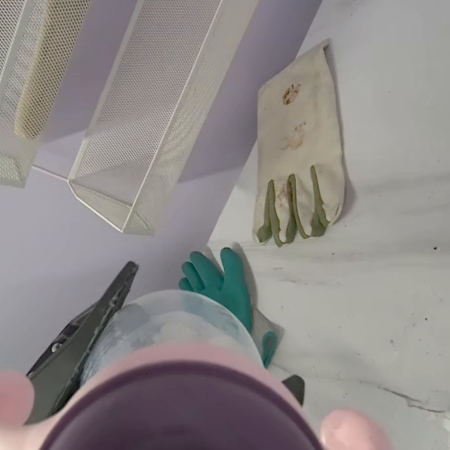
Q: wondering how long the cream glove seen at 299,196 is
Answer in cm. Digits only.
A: 23.7
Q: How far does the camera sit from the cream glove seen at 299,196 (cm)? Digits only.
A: 53.8
